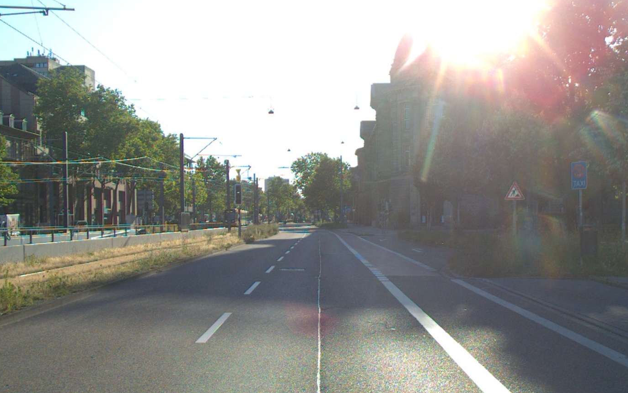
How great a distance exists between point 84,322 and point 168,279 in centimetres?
733

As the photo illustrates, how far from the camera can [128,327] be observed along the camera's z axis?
34.8 ft

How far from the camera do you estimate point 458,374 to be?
724 cm

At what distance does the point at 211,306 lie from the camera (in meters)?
13.0

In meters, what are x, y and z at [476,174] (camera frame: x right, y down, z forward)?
(10.24, -1.31, 45.96)

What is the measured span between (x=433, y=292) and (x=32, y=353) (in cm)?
888

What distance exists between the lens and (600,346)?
8.84 meters

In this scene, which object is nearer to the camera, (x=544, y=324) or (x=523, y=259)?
(x=544, y=324)

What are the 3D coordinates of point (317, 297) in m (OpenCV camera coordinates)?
(0.07, 1.87, 14.31)

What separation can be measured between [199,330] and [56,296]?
444cm

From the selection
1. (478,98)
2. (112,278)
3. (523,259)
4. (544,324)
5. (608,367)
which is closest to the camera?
(608,367)

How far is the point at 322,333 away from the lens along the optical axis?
33.2ft

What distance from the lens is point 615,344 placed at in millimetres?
8904

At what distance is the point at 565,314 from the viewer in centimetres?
1169

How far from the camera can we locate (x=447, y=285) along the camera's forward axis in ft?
55.7

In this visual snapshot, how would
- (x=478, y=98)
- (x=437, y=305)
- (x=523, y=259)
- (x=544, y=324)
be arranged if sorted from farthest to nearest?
(x=478, y=98)
(x=523, y=259)
(x=437, y=305)
(x=544, y=324)

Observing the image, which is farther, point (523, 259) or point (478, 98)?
point (478, 98)

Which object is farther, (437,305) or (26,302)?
(437,305)

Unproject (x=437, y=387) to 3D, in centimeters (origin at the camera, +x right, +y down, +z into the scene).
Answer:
(113, 166, 665)

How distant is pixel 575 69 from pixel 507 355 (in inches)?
1328

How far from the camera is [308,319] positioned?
445 inches

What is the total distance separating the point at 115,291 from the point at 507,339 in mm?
9060

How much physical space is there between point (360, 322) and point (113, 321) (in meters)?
3.67
